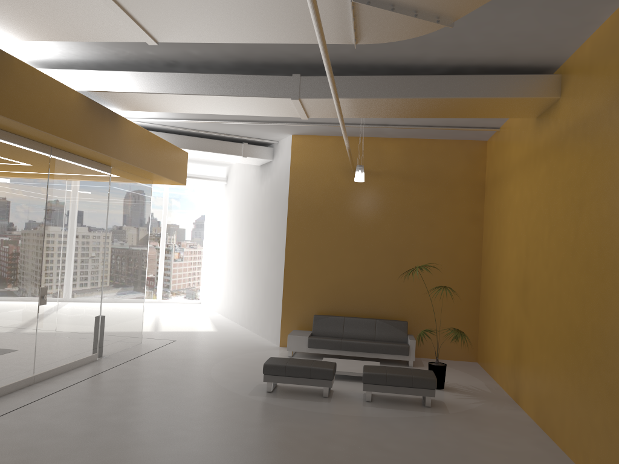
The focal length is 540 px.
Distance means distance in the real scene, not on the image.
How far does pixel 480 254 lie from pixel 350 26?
279 inches

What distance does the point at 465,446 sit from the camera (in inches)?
230

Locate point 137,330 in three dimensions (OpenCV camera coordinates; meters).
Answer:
(-3.38, 1.94, 10.54)

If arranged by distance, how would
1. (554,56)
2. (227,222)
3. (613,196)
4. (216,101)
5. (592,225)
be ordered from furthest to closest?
(227,222) > (216,101) > (554,56) > (592,225) > (613,196)

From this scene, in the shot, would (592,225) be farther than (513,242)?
No

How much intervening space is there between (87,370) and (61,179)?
9.69 feet

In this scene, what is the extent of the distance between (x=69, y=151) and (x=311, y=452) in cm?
542

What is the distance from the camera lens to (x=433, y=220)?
11006 mm

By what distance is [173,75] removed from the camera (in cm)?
720

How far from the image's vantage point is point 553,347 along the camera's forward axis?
6.37 m

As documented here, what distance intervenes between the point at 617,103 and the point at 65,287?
24.5 ft

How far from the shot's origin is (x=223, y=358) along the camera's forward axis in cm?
974

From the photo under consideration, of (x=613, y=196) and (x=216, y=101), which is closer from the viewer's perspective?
(x=613, y=196)

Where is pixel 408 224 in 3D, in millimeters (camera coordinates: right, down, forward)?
(2052, -156, 11060)

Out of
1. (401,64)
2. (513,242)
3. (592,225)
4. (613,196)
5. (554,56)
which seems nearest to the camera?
(613,196)

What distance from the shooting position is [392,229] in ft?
36.4

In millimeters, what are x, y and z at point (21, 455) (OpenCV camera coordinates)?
(-2651, 2062, 4934)

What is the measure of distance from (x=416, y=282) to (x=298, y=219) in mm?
2771

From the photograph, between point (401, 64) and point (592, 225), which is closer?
point (592, 225)

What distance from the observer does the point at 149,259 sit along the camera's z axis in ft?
59.2

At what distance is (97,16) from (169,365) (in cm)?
579

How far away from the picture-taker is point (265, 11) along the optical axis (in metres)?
4.71

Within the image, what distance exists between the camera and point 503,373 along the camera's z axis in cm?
867
